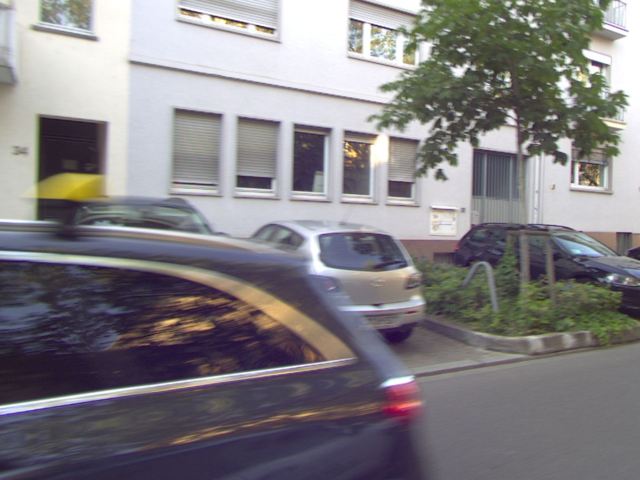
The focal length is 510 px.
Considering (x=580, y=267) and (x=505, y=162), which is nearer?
(x=580, y=267)

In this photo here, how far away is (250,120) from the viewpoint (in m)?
11.5

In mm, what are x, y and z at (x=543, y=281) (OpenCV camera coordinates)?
(3576, 641, 7983)

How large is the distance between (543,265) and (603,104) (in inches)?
97.6

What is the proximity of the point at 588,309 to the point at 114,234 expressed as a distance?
23.3ft

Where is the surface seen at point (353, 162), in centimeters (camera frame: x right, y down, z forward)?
(94, -209, 1401)

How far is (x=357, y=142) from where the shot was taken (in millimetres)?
13884

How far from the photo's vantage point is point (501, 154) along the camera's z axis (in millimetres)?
16545

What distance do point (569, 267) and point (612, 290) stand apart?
1553 millimetres

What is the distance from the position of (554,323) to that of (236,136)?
25.0ft

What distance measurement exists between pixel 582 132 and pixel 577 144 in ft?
1.52

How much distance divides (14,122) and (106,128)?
1.52m

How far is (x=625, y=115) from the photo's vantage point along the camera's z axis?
57.9 ft

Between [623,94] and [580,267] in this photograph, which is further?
[580,267]

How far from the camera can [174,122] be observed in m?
10.8

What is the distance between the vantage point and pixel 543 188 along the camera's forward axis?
1578 centimetres

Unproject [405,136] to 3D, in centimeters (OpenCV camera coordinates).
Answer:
(231, -267, 1346)

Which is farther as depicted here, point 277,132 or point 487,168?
point 487,168

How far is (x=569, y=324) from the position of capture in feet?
21.7

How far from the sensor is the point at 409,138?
44.5 ft

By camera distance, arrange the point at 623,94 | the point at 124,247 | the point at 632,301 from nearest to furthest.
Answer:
1. the point at 124,247
2. the point at 623,94
3. the point at 632,301

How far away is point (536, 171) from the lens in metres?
15.7

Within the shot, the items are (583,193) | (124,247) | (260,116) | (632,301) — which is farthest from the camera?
(583,193)
